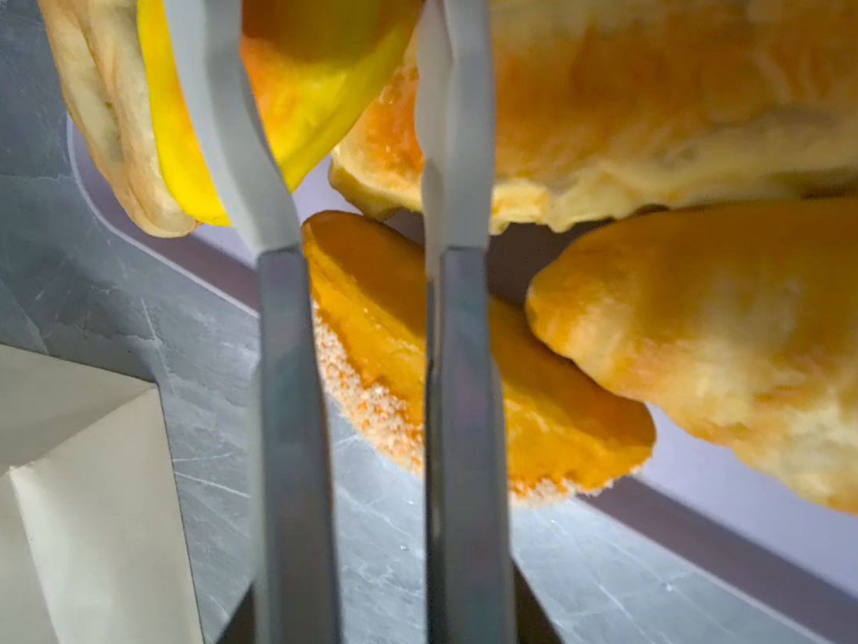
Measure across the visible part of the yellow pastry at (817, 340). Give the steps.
Actual size ≈ 6.0 cm
Opposite edges: (817, 200), (817, 502)
Size in the image = 502 − 200 = 302 px
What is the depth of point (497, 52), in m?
0.124
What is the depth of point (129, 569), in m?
0.273
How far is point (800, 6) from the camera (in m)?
0.101
